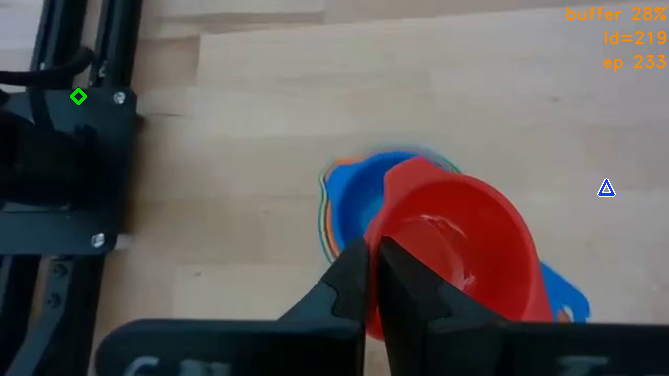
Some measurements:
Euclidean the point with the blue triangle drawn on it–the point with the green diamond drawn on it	38.3 centimeters
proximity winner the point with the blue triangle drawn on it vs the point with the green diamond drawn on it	The point with the blue triangle drawn on it
